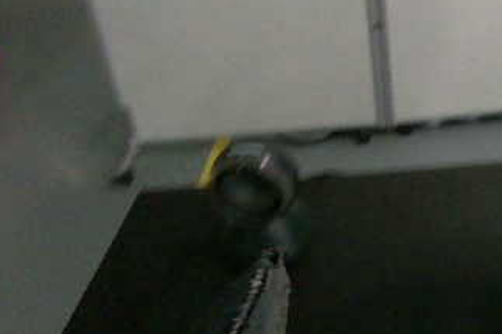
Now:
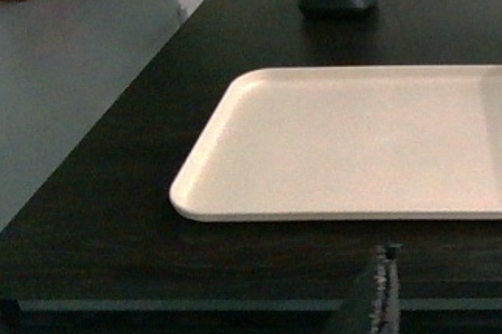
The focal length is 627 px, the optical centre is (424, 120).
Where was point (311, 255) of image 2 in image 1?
out of view
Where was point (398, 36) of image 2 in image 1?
[332, 293]
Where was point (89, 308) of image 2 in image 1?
out of view
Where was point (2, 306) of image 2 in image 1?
out of view
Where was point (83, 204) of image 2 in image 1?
out of view
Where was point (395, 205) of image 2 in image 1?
out of view
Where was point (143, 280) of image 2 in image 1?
out of view
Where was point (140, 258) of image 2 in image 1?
out of view
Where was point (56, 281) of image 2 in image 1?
out of view
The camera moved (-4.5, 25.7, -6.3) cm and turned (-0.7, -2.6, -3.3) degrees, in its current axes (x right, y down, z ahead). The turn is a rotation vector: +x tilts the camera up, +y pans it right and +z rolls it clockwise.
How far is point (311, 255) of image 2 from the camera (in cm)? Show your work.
In image 1: out of view, so can't triangulate
Estimated depth: about 40.6 cm
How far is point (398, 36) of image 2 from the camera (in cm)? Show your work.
In image 1: (332, 293)
Lens distortion: small
Without the rotation = (332, 293) rotated by (0.7, 2.6, 3.3) degrees = (352, 279)
Disparity in y = 279 - 36 = 243 px
Pixels from centre = 279 - 120 = 159 px
Depth = (focal length * move down - pixels from centre * move ahead) / disparity = (627 * 25.7 - 159 * (-6.3)) / 243 = (16113.9 - (-1001.7)) / 243 = 17115.6 / 243 = 70.4 cm
